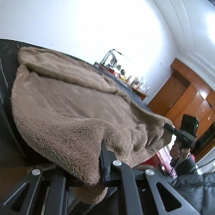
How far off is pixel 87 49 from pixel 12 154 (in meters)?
2.011

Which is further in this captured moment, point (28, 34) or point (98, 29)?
point (98, 29)

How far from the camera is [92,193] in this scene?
0.071 meters

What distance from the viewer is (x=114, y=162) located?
0.081 metres

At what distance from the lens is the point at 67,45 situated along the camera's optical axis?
58.97 inches

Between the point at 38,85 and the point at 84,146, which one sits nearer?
the point at 84,146

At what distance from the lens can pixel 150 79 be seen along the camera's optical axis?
3481mm

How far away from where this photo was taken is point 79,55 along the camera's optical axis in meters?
1.748

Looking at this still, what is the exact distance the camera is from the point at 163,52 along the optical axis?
2.782 m

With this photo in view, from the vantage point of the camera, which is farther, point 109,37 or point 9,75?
point 109,37

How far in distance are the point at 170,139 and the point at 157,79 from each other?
13.009 ft

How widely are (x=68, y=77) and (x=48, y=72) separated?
0.222 feet

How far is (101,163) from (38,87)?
0.754 ft

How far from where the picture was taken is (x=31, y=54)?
296 mm

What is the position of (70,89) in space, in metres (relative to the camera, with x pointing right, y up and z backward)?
(-0.107, 0.053, -0.295)

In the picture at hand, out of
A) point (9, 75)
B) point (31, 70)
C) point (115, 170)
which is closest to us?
point (115, 170)

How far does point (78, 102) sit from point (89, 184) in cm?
22.7

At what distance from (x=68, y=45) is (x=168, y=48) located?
3.064 metres

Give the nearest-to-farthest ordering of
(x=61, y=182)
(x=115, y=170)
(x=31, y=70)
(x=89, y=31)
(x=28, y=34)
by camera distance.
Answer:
(x=61, y=182), (x=115, y=170), (x=31, y=70), (x=28, y=34), (x=89, y=31)

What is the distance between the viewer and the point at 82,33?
146.4 cm

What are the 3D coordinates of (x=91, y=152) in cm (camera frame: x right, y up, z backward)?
(-1.3, -3.9, -8.6)

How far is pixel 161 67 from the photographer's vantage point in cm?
326.8

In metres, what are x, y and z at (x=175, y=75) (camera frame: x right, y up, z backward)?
(3.022, 1.403, -3.888)
